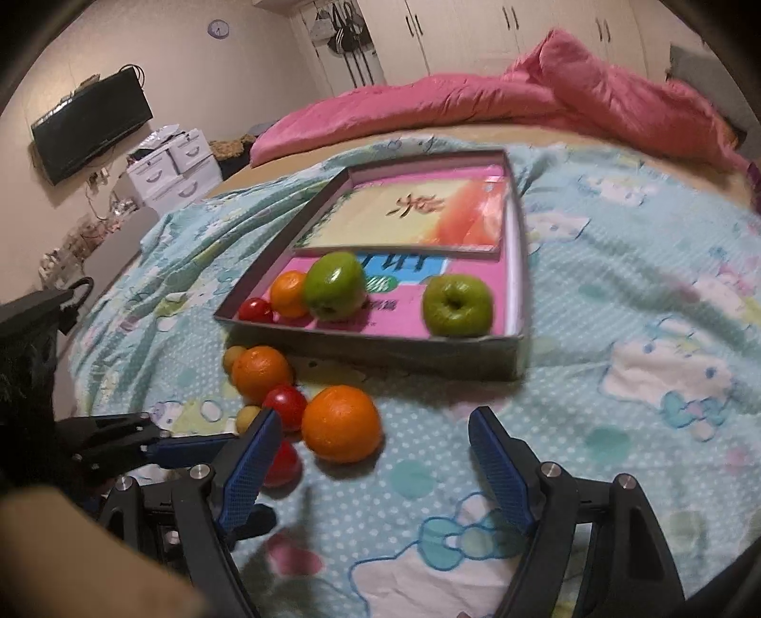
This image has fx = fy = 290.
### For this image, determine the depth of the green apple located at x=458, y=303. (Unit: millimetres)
131 mm

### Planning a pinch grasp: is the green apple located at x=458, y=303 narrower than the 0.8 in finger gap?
no

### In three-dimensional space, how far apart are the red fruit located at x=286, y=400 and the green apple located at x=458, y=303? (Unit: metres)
0.105 m

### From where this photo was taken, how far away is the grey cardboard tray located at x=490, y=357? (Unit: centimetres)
13.3 cm

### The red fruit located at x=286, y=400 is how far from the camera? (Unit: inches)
6.1 in

